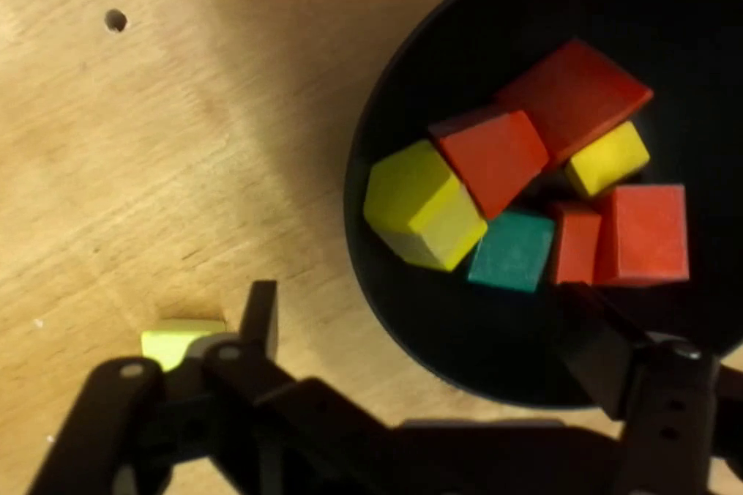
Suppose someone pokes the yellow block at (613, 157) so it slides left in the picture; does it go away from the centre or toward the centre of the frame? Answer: toward the centre
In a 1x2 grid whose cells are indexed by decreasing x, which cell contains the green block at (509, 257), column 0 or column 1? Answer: column 0
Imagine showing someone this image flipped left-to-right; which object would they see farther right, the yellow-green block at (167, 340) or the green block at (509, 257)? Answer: the yellow-green block
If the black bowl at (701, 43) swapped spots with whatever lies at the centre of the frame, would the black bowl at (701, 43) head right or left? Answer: left
